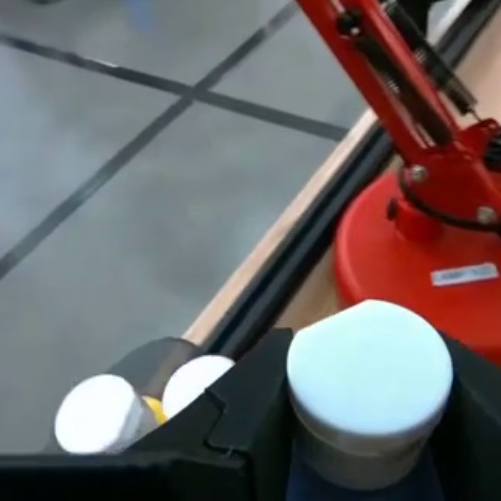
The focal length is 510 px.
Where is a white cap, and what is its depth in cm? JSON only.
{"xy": [183, 385], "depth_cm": 16.3}
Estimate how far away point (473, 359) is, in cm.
8.9
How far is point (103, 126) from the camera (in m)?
1.937
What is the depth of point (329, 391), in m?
0.077
